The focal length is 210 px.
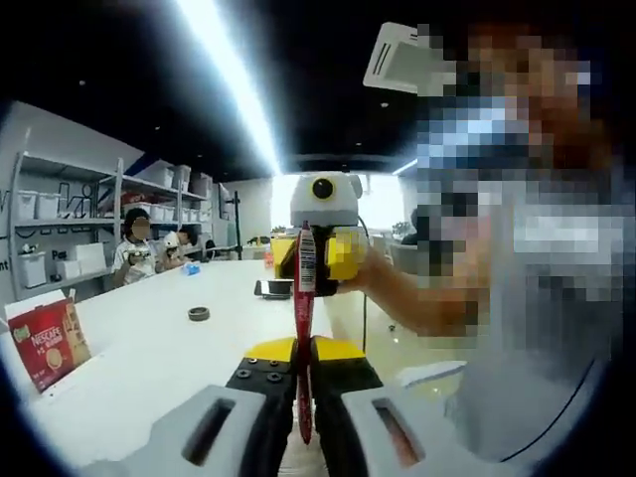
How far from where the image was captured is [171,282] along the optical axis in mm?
1076

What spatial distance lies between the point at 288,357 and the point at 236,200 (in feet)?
7.656

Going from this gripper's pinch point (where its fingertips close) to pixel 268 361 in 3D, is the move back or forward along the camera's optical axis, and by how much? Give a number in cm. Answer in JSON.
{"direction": "back", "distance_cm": 4.4}

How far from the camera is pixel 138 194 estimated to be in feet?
8.191

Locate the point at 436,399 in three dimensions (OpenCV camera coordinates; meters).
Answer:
(0.337, 0.425, 0.359)

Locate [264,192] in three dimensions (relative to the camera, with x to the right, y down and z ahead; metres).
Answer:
(-1.115, -1.185, 4.971)

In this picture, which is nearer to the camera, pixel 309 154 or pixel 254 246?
pixel 254 246

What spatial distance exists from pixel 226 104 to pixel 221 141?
3.706ft

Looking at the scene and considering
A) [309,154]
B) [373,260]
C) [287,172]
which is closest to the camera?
[373,260]

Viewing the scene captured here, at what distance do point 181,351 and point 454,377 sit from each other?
72.5 cm

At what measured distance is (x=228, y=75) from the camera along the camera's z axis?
1.438 metres

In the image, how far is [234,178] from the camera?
4983 mm

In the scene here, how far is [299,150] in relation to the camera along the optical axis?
160.68 inches

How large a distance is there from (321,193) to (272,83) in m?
2.585

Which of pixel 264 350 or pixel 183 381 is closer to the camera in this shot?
pixel 264 350

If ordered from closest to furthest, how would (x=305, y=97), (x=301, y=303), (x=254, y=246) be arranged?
(x=301, y=303), (x=305, y=97), (x=254, y=246)

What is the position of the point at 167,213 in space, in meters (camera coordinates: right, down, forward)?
(-2.331, -0.451, 2.835)

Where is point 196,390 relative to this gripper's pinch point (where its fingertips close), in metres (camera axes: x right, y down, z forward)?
(-0.217, 0.237, 0.158)

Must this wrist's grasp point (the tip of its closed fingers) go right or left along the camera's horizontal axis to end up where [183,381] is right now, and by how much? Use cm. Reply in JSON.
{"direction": "left", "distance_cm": 25.8}

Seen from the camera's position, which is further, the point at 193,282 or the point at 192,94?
the point at 192,94

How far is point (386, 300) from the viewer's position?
0.269 meters

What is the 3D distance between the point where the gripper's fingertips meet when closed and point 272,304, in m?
0.705

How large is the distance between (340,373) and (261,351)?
39 mm

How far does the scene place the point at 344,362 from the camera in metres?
0.078

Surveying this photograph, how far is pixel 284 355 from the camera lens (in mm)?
86

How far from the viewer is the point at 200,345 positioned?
0.455 meters

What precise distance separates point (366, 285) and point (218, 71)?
2529mm
